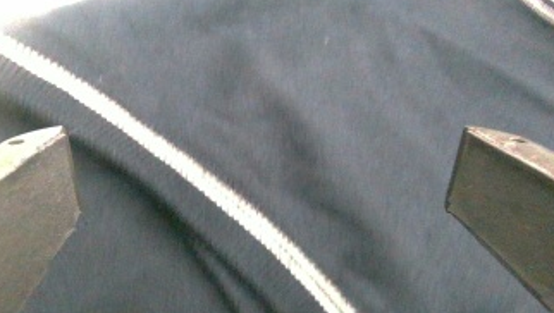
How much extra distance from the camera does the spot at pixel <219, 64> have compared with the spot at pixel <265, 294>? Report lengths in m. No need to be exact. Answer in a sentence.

The spot at pixel <219, 64> sits 0.07 m further back.

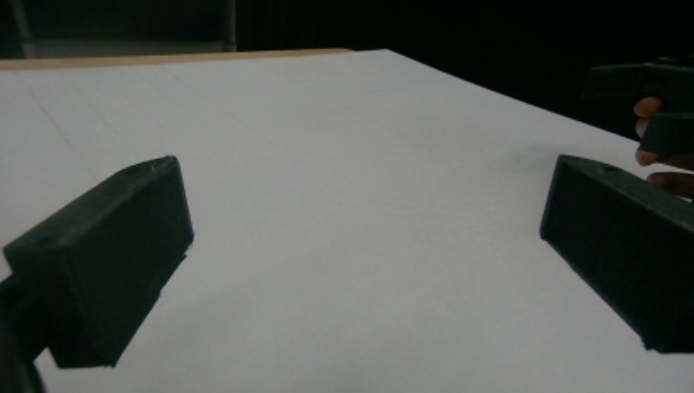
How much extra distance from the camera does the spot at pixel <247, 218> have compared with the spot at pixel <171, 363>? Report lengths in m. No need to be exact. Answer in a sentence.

The spot at pixel <247, 218> sits 0.08 m further back.

